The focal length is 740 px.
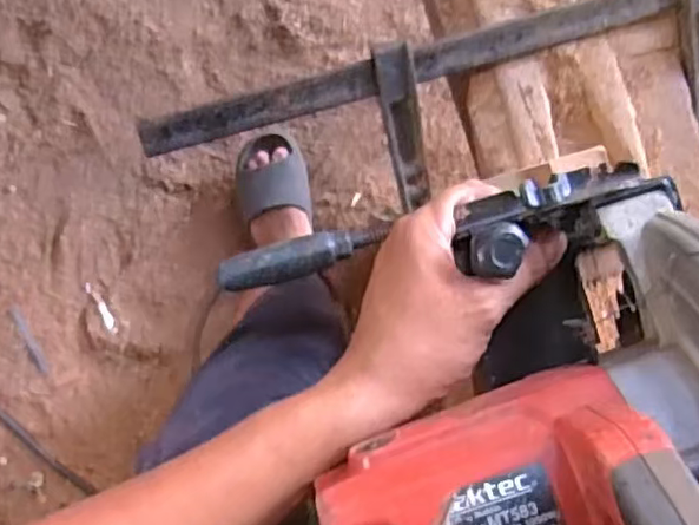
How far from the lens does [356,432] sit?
352 millimetres

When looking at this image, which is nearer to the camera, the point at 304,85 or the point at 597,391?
the point at 597,391

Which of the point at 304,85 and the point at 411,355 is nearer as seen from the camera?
the point at 411,355

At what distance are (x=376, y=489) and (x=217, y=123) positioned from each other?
0.351 m

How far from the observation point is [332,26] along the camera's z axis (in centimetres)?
128.0

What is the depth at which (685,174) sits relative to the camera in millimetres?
650

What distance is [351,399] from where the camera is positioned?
35.3 centimetres

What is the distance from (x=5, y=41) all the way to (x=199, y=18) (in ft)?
1.063

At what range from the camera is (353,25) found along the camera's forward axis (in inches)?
50.42

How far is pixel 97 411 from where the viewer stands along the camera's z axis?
125.8 cm

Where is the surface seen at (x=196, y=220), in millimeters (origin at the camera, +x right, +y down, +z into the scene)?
(-263, -73, 1290)

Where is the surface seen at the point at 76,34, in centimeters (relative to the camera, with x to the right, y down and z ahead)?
(-45.9, -38.3, 126.4)

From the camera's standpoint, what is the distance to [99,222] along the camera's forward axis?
4.209 ft

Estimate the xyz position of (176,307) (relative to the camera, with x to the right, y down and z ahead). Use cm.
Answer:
(-29.7, 7.7, 128.8)

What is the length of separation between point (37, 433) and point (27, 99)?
1.824 feet

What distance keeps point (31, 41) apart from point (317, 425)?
3.731 feet

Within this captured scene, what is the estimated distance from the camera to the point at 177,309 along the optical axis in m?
1.289

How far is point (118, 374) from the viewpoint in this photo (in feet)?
4.154

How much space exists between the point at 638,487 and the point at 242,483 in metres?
0.172

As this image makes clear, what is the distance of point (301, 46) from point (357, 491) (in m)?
1.066
